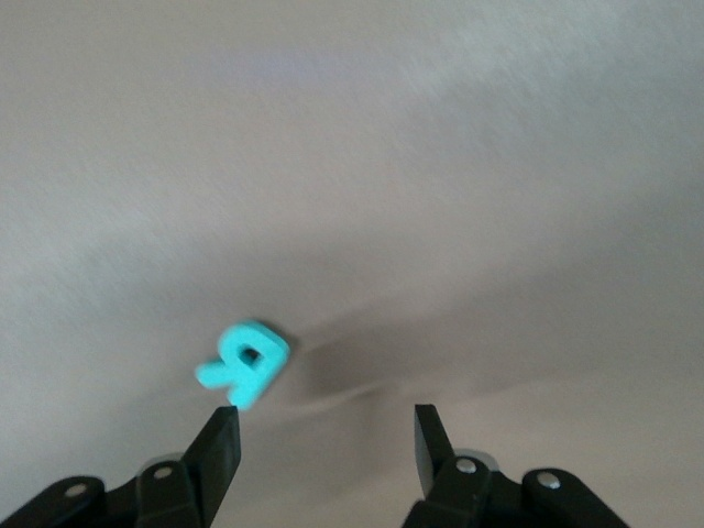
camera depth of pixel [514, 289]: 0.172m.
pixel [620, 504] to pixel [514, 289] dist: 0.115m.
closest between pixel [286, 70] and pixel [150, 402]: Pixel [286, 70].
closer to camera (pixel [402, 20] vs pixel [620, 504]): Pixel [402, 20].
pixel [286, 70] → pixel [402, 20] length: 0.046m.
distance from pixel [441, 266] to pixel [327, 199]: 0.053m.
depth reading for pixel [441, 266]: 0.171m.
